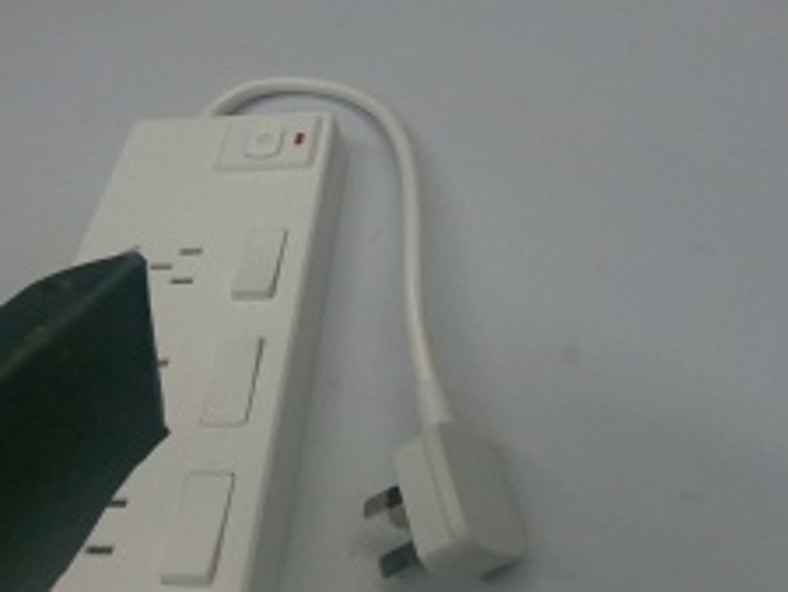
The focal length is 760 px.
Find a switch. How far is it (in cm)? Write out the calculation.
Position in the image: (194, 537)
Opposite edges: (184, 583), (206, 473)
Span in the image = √((206 − 184)² + (583 − 473)²) = 112 px
Physical span ≈ 2.8 cm
Distance from the camera = focal length × physical span ÷ span in the image = 760 × 2.8 ÷ 112 = 19.0 cm
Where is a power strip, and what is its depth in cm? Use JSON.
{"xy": [222, 201], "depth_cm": 27.9}
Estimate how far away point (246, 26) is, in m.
0.390
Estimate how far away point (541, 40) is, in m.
0.363
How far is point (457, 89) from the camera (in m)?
0.345
